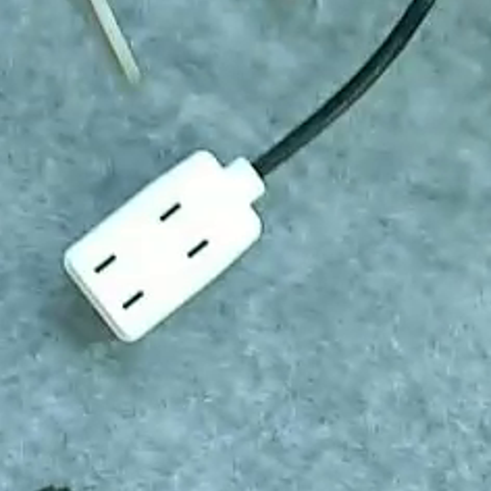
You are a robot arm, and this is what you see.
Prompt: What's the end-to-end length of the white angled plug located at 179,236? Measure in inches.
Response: Roughly 2.2 in.

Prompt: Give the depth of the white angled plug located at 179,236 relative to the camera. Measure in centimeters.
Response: Approximately 24.4 cm.

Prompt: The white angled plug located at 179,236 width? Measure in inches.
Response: About 1.2 in.

